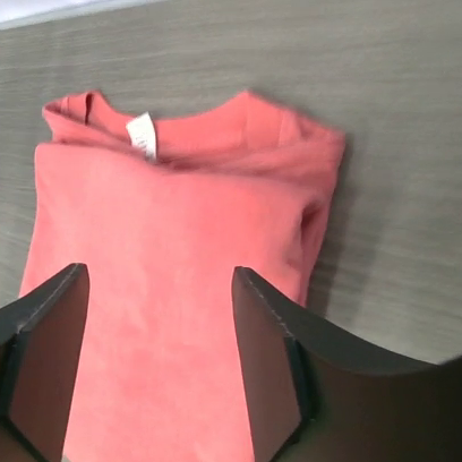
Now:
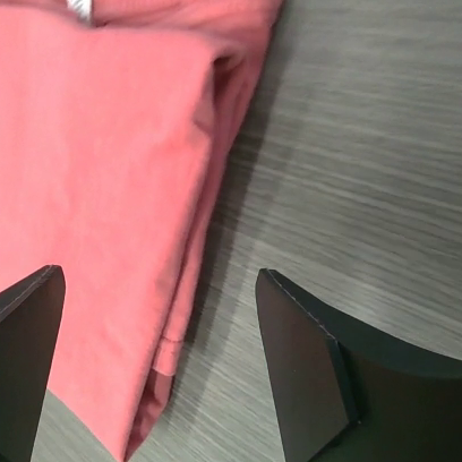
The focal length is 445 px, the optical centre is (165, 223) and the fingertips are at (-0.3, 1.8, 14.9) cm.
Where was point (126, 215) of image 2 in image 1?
[212, 341]
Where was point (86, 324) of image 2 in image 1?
[173, 450]
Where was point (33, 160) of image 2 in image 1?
[106, 285]
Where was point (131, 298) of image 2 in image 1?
[224, 424]
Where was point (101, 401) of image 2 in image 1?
out of view
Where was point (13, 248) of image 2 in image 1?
[84, 369]
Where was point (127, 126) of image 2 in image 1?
[210, 259]
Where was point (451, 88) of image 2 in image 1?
out of view
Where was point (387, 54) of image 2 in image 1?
[450, 195]
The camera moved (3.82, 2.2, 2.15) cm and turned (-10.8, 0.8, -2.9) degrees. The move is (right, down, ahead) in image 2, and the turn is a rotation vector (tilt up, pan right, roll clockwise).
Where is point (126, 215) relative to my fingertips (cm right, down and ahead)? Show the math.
Match in image 1: (212, 341)
Lens distortion: small
Without the rotation = (212, 341) rotated by (10.8, -0.8, 2.9) degrees = (201, 256)
Shift in x = 201 - 126 = 75 px
Pixels from centre = 201 - 165 = 36 px
Depth = (focal length · move right - pixels from centre · move ahead) / shift = (445 · 3.82 - 36 · 2.15) / 75 = (1699.9 - 77.4) / 75 = 1622.5 / 75 = 21.6 cm
Right of the camera = (x - centre x) · depth / focal length = (126 - 165) · 21.6 / 445 = -1.9 cm
Down from the camera = (y - centre y) · depth / focal length = (215 - 223) · 21.6 / 445 = -0.4 cm
From the fingertips = (right, down, depth) - fingertips = (-1.9, -0.4, 21.6) - (-0.3, 1.8, 14.9) = (-1.6, -2.2, 6.7) cm
Between the fingers? no
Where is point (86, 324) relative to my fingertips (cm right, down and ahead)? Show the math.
Match in image 1: (173, 450)
Lens distortion: small
Without the rotation = (173, 450) rotated by (10.8, -0.8, 2.9) degrees = (158, 352)
Shift in x = 158 - 86 = 72 px
Pixels from centre = 158 - 165 = -7 px
Depth = (focal length · move right - pixels from centre · move ahead) / shift = (445 · 3.82 - (-7) · 2.15) / 72 = (1699.9 - (-15.05)) / 72 = 1714.95 / 72 = 23.8 cm
Right of the camera = (x - centre x) · depth / focal length = (86 - 165) · 23.8 / 445 = -4.2 cm
Down from the camera = (y - centre y) · depth / focal length = (324 - 223) · 23.8 / 445 = 5.4 cm
From the fingertips = (right, down, depth) - fingertips = (-4.2, 5.4, 23.8) - (-0.3, 1.8, 14.9) = (-3.9, 3.6, 8.9) cm
Between the fingers? no
